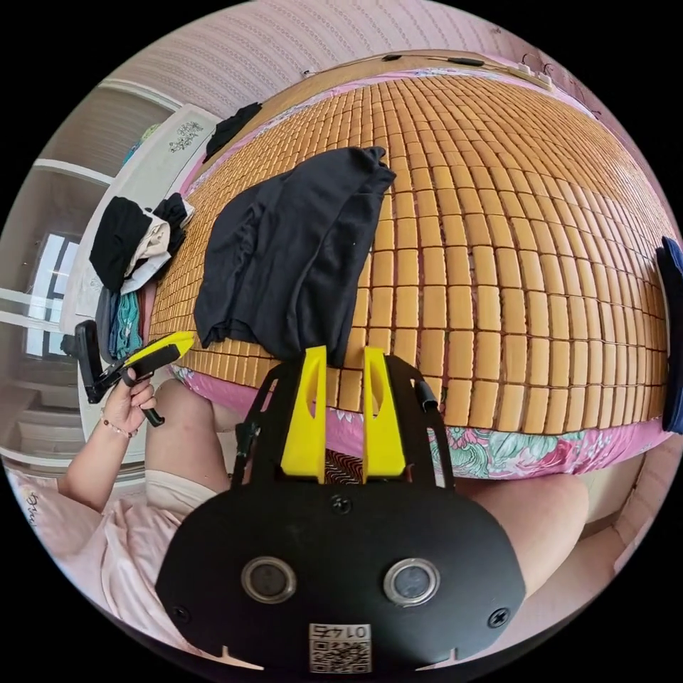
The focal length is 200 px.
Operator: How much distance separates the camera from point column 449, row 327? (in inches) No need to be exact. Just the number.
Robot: 6
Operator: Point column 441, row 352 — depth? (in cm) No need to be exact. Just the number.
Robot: 15
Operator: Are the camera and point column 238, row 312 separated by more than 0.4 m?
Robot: Nope.
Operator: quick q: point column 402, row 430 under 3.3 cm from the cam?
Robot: Nope.
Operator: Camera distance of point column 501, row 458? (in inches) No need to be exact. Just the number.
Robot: 5
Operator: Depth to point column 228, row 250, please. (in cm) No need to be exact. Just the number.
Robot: 28
